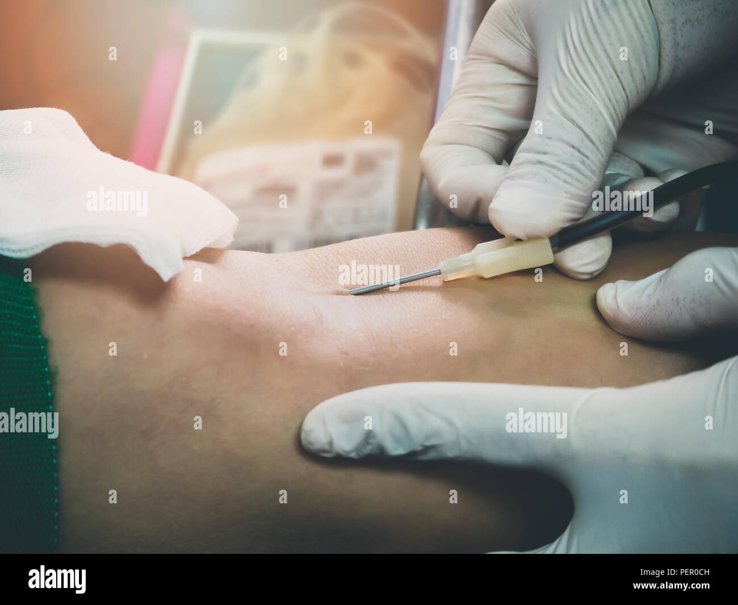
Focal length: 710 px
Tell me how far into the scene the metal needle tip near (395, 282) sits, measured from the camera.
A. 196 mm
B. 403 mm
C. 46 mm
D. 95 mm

A

